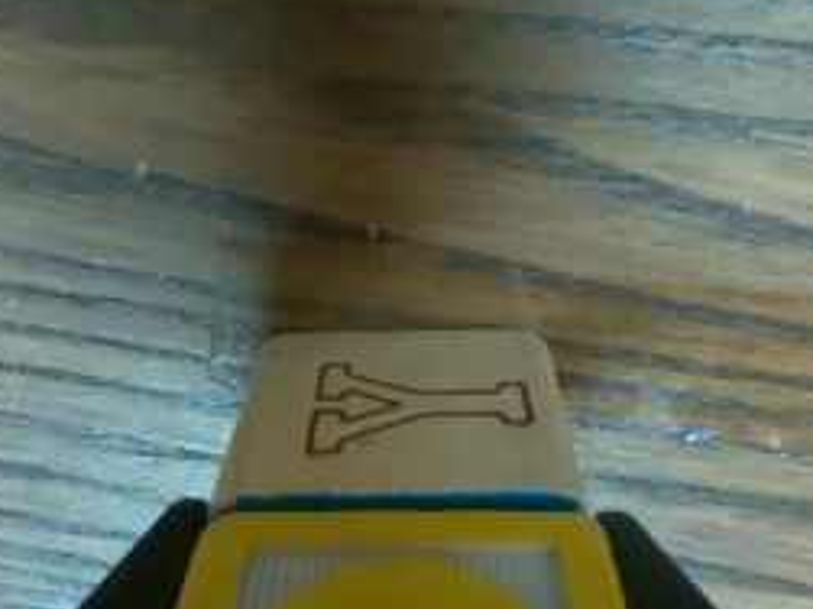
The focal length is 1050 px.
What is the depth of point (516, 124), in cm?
10.6
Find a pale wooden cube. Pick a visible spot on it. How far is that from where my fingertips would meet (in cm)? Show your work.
Where the fingertips would meet: at (432, 563), depth ≈ 9.5 cm
Pale wooden cube: at (396, 419), depth ≈ 8.9 cm
Forward = object depth − fingertip depth = 8.9 − 9.5 = -0.6 cm
Right of the fingertips ≈ -0.3 cm
Down from the fingertips ≈ -1.4 cm
Distance = √(forward² + right² + down²) = √((-0.6)² + (-0.3)² + (-1.4)²) = 1.6 cm
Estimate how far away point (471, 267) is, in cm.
11.0
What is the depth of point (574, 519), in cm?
7.8
